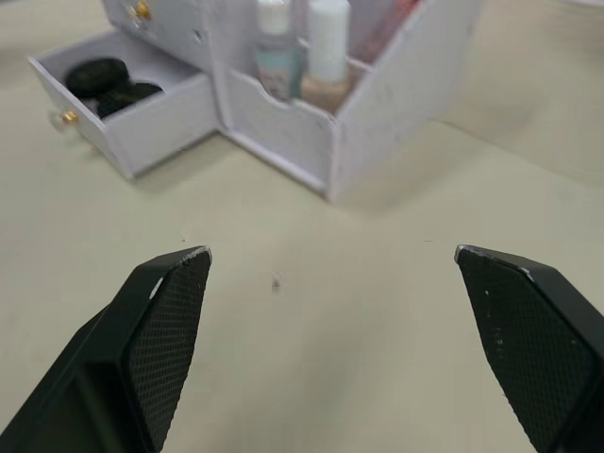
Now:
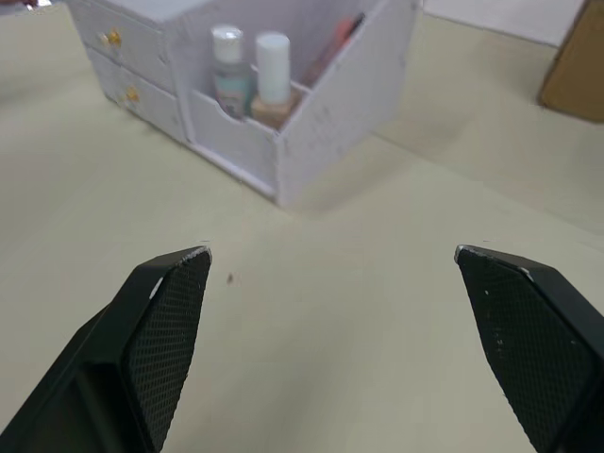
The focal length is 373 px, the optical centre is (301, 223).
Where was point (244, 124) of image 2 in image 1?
[292, 107]
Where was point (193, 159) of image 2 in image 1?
[230, 149]
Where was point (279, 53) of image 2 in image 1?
[337, 20]
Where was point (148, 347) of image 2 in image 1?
on the gripper
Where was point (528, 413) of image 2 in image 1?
on the gripper
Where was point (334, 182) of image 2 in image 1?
[392, 175]
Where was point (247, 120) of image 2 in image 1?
[295, 102]
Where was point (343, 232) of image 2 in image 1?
[407, 235]
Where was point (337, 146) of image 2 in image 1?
[395, 133]
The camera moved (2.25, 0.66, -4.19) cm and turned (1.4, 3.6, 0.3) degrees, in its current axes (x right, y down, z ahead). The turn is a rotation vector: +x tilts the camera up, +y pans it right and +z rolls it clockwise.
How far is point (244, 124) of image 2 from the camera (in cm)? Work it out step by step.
Same point in image 1: (292, 107)
Lens distortion: small
Corrected for the turn = (292, 107) rotated by (-1.4, -3.6, -0.3) degrees = (268, 117)
Disparity in x = 268 - 244 = 24 px
Pixels from centre = 268 - 301 = -33 px
Depth = (focal length * move right - pixels from centre * move ahead) / disparity = (373 * 2.25 - (-33) * (-4.19)) / 24 = (839.25 - 138.27) / 24 = 700.98 / 24 = 29.2 cm
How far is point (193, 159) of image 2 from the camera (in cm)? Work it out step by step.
Same point in image 1: (230, 149)
Lens distortion: small
Corrected for the turn = (230, 149) rotated by (-1.4, -3.6, -0.3) degrees = (205, 158)
Disparity in x = 205 - 193 = 12 px
Pixels from centre = 205 - 301 = -96 px
Depth = (focal length * move right - pixels from centre * move ahead) / disparity = (373 * 2.25 - (-96) * (-4.19)) / 12 = (839.25 - 402.24) / 12 = 437.01 / 12 = 36.4 cm
